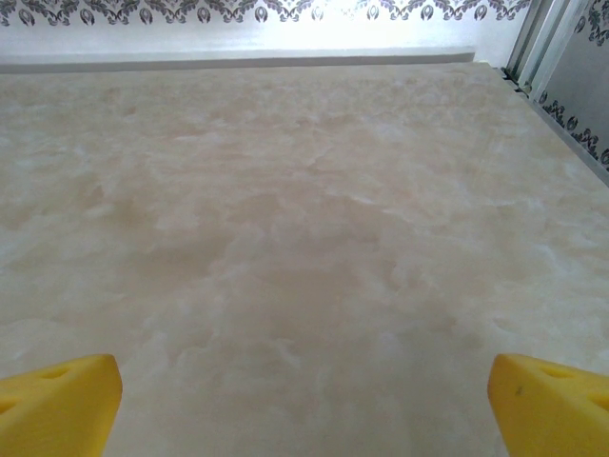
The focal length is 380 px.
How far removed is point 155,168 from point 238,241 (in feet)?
0.33

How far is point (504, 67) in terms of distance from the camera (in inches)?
17.86

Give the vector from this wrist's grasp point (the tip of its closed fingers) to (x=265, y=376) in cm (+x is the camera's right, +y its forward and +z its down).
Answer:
(-1.9, 8.0, 3.2)

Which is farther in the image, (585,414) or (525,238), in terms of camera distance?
(525,238)

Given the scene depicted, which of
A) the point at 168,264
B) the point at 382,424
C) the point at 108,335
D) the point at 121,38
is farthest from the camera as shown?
the point at 121,38

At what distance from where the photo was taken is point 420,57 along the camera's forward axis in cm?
43.8

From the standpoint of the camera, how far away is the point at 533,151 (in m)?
0.30

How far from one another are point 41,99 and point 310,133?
259 millimetres

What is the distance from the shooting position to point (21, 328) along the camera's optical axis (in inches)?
7.40

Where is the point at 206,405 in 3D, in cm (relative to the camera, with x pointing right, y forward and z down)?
(-4.3, 16.5, 7.6)

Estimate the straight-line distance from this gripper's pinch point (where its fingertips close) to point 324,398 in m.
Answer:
0.08

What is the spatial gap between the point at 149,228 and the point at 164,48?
26.4cm

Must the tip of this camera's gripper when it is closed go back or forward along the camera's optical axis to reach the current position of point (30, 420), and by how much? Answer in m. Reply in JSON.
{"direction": "back", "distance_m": 0.029}

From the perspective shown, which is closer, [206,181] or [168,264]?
[168,264]

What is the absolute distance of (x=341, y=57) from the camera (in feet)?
1.41

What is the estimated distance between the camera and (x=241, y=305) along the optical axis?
0.20m

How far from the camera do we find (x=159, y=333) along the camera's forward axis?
18.8cm

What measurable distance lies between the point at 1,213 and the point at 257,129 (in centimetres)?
19.1

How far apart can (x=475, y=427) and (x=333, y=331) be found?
2.93 inches

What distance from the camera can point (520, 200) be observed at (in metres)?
0.26

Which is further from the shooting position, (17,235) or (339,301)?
(17,235)

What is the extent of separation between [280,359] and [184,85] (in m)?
0.30

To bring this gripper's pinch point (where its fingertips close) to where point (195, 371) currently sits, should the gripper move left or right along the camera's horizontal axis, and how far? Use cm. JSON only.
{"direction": "left", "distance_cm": 5.2}

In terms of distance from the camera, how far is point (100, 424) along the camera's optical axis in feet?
0.28

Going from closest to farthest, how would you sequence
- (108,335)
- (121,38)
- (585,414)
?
1. (585,414)
2. (108,335)
3. (121,38)

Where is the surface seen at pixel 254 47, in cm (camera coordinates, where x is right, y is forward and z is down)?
(-5.6, 41.3, -20.6)

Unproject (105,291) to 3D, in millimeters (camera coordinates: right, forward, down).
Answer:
(-109, 204, 32)
